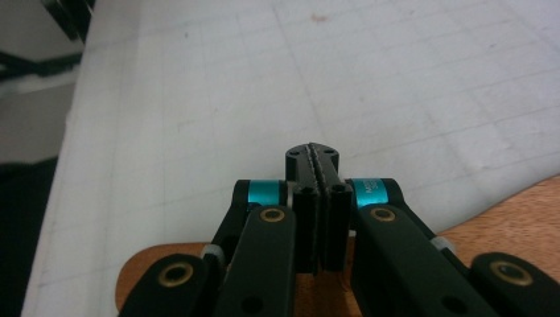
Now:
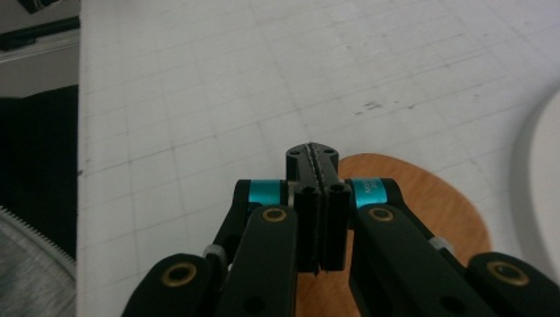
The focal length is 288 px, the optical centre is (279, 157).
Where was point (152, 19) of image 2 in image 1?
[165, 132]
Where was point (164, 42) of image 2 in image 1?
[178, 184]
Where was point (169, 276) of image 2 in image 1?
on the gripper
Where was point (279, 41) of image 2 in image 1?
hidden
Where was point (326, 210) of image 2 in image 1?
on the gripper
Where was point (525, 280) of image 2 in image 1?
on the gripper
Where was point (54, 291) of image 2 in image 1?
out of view
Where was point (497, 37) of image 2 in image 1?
out of view
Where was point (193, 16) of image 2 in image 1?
[228, 133]
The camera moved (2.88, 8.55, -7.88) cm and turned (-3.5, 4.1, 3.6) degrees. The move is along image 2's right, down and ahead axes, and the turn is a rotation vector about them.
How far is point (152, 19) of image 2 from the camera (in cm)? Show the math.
Match in image 1: (165, 132)
Lens distortion: small
With the camera's turn undone = (165, 132) rotated by (3.5, -4.1, -3.6) degrees = (138, 121)
Shift in y = 121 - 19 = 102 px
Pixels from centre = 121 - 157 = -36 px
Depth = (focal length × move down - pixels from centre × move ahead) / shift = (288 × 8.55 - (-36) × (-7.88)) / 102 = (2462.4 - 283.68) / 102 = 2178.72 / 102 = 21.4 cm
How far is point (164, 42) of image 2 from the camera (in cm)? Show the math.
Match in image 1: (178, 184)
Lens distortion: small
With the camera's turn undone = (178, 184) rotated by (3.5, -4.1, -3.6) degrees = (156, 174)
Shift in y = 174 - 42 = 132 px
Pixels from centre = 174 - 157 = 17 px
Depth = (focal length × move down - pixels from centre × move ahead) / shift = (288 × 8.55 - 17 × (-7.88)) / 132 = (2462.4 - (-133.96)) / 132 = 2596.36 / 132 = 19.7 cm
